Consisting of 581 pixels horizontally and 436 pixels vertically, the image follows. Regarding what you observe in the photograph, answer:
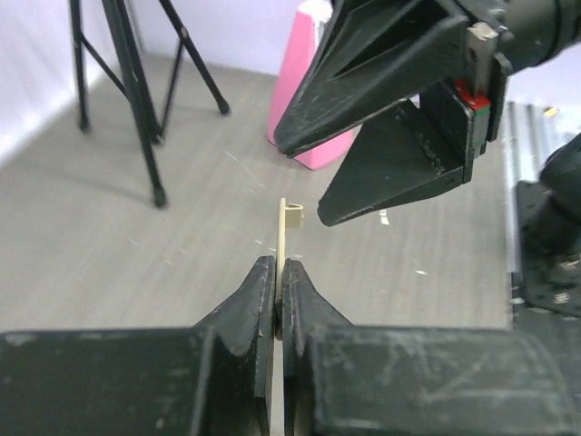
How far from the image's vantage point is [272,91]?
0.700 m

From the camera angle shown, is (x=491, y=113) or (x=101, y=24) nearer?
(x=491, y=113)

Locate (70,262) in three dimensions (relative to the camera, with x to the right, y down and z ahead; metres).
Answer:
(-0.260, 0.052, 0.455)

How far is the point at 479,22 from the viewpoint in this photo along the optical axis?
150mm

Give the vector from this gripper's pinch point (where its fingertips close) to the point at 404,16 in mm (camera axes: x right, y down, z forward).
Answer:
(50, -96, 2)

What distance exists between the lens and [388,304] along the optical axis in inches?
16.83

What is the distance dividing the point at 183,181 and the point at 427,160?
404 millimetres

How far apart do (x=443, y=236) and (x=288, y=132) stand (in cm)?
38.8

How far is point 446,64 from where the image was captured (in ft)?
0.482

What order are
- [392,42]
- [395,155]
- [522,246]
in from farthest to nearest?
1. [522,246]
2. [395,155]
3. [392,42]

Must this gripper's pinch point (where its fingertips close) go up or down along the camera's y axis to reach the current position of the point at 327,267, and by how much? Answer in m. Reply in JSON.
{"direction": "down", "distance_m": 0.039}

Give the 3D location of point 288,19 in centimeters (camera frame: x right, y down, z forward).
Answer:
(-0.4, -33.9, 66.8)

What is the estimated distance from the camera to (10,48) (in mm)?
565

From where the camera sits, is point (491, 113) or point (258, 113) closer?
point (491, 113)

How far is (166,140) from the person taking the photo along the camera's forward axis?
0.602 metres

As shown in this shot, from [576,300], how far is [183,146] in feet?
1.768

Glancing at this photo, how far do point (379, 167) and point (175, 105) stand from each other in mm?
535

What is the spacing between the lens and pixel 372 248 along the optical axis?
0.476m

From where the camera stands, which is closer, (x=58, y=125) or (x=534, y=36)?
(x=534, y=36)

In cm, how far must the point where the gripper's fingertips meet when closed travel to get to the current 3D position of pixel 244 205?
37.5

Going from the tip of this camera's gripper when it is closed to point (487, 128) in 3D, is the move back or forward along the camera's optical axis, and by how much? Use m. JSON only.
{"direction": "forward", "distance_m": 0.037}

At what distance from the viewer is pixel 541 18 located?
17.1 cm

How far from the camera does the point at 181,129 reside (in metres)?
0.621

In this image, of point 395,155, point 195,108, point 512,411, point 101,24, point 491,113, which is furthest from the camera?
point 101,24

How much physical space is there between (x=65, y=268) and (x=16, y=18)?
1.292 ft

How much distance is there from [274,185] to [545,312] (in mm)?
351

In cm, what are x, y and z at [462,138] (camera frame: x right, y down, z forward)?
(8.2, -3.8, 18.9)
